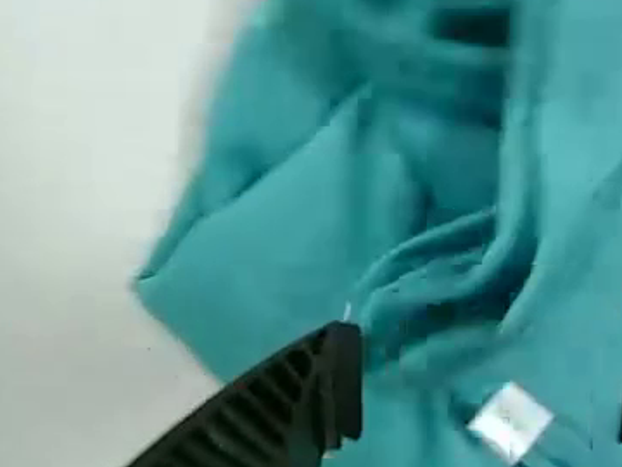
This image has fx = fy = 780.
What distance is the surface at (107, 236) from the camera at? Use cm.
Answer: Its depth is about 24.3 cm.
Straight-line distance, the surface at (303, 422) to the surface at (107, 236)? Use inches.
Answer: Approximately 5.9 in.
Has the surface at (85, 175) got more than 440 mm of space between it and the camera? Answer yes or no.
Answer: no
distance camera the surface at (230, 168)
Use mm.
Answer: It's roughly 226 mm from the lens.
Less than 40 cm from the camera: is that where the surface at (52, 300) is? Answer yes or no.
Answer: yes
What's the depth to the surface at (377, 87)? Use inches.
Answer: That's 8.2 in.
